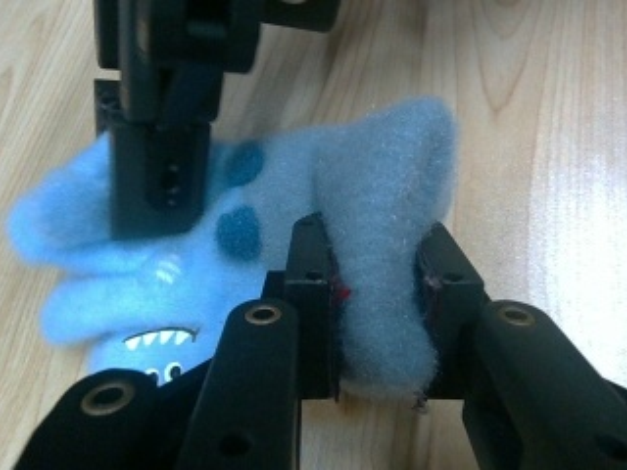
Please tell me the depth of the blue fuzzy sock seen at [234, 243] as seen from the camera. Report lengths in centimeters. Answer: 10.2 centimeters
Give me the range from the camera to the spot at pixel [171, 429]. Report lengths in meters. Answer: 0.062 meters
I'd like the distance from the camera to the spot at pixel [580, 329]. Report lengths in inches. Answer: 4.1 inches
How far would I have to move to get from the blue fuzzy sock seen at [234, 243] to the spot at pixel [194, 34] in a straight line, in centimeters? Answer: 4.5 centimeters
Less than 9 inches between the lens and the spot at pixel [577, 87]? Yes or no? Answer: yes
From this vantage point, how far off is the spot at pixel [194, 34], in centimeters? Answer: 8.2 centimeters
